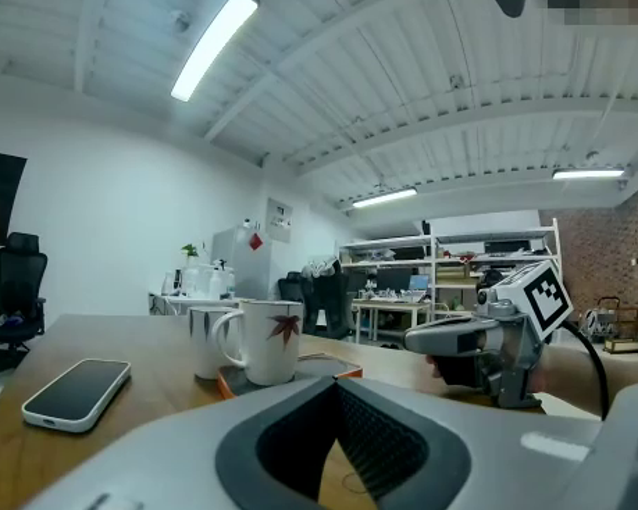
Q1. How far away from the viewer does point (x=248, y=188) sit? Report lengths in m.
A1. 3.05 m.

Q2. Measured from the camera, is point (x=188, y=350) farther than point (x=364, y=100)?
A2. No.

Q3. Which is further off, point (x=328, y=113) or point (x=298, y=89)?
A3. Point (x=328, y=113).

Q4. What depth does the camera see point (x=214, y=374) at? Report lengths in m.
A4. 0.26 m.

